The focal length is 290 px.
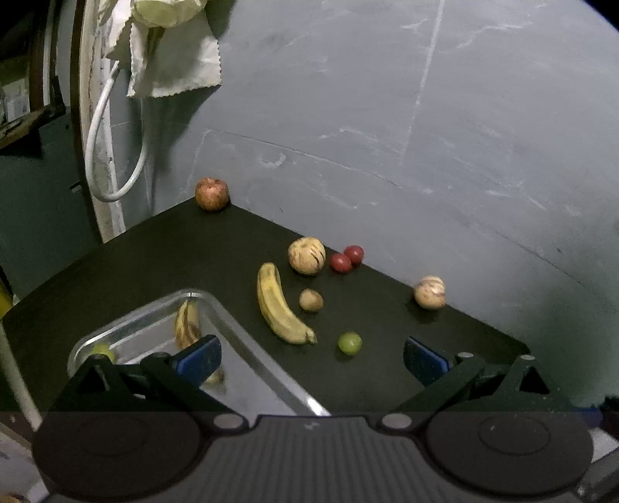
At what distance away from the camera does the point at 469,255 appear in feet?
1.240

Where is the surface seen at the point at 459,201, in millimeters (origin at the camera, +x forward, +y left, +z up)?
(348, -198, 91)

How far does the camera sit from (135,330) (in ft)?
0.944

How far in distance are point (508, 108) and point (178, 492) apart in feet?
1.354

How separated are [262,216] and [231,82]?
0.853ft

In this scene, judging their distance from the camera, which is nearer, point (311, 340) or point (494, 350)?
point (311, 340)

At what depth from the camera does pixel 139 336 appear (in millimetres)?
286

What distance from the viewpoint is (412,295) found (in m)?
0.433

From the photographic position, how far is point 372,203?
1.360ft

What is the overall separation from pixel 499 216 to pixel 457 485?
1.269 ft

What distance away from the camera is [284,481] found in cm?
4.0

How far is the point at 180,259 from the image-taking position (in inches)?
15.73

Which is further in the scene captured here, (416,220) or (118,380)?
(416,220)

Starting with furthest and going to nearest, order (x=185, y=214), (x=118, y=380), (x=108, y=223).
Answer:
(x=108, y=223)
(x=185, y=214)
(x=118, y=380)

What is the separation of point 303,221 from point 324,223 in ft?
0.133

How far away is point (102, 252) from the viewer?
373 millimetres

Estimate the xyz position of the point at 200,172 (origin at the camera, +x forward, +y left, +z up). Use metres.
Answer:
(0.549, 0.238, 0.201)

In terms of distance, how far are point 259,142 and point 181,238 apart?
207mm

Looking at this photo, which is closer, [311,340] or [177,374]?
[177,374]

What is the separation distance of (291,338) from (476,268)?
0.946ft

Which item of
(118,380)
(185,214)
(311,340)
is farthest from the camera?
(185,214)

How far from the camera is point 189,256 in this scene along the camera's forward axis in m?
0.409

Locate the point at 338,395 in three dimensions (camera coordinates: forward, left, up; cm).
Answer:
(28.6, -2.6, -13.7)
